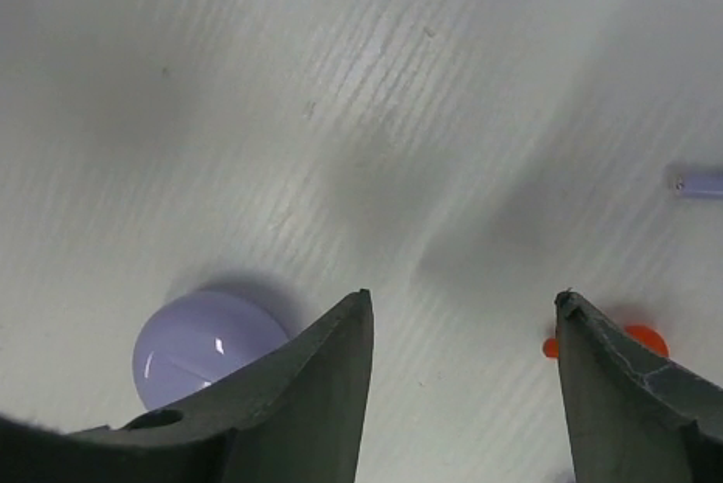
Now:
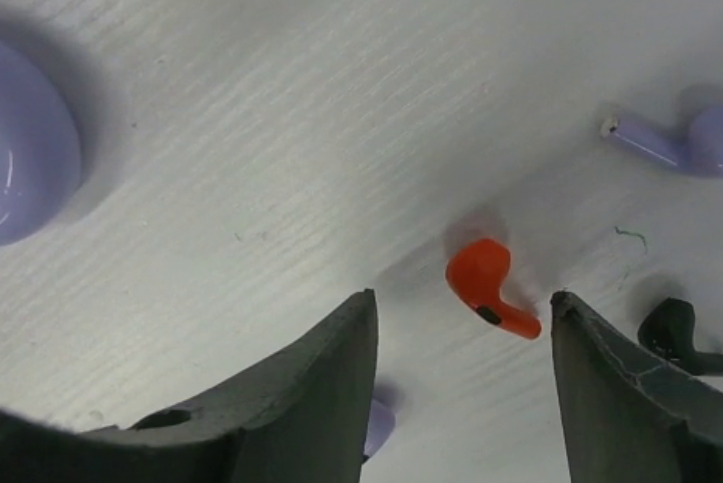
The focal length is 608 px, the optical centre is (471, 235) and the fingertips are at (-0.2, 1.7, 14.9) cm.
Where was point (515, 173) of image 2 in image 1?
[619, 254]
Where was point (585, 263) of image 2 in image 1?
[720, 307]
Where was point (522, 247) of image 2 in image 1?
[659, 316]
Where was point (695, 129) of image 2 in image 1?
out of view
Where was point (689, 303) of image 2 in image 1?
out of view
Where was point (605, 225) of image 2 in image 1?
[720, 269]
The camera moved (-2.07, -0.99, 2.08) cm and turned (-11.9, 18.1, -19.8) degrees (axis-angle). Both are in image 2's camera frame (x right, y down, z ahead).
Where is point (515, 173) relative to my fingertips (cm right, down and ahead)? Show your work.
Same point in image 1: (619, 254)
Lens distortion: small
Without the rotation = (619, 254) rotated by (11.9, -18.1, 19.8) degrees = (434, 145)
Shift in x = 434 − 515 = -81 px
Pixels from centre = 434 − 471 = -37 px
Depth = (focal length × move right − pixels from centre × move ahead) ÷ shift = (608 × (-2.07) − (-37) × 2.08) ÷ (-81) = (-1258.56 − (-76.96)) ÷ (-81) = -1181.6 ÷ (-81) = 14.6 cm
Right of the camera = (x − centre x) × depth ÷ focal length = (515 − 471) × 14.6 ÷ 608 = 1.1 cm
Down from the camera = (y − centre y) × depth ÷ focal length = (173 − 235) × 14.6 ÷ 608 = -1.5 cm
From the fingertips = (right, down, depth) − fingertips = (1.1, -1.5, 14.6) − (-0.2, 1.7, 14.9) = (1.3, -3.2, -0.3) cm
Would closing now pinch that exact spot? no
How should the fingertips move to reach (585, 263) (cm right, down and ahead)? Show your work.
Same point in image 1: (720, 307)
Lens distortion: small
Without the rotation = (720, 307) rotated by (11.9, -18.1, 19.8) degrees = (502, 223)
Shift in x = 502 − 585 = -83 px
Pixels from centre = 502 − 471 = 31 px
Depth = (focal length × move right − pixels from centre × move ahead) ÷ shift = (608 × (-2.07) − 31 × 2.08) ÷ (-83) = (-1258.56 − 64.48) ÷ (-83) = -1323.04 ÷ (-83) = 15.9 cm
Right of the camera = (x − centre x) × depth ÷ focal length = (585 − 471) × 15.9 ÷ 608 = 3.0 cm
Down from the camera = (y − centre y) × depth ÷ focal length = (263 − 235) × 15.9 ÷ 608 = 0.7 cm
From the fingertips = (right, down, depth) − fingertips = (3.0, 0.7, 15.9) − (-0.2, 1.7, 14.9) = (3.2, -1.0, 1.0) cm
Would closing now pinch that exact spot? maybe
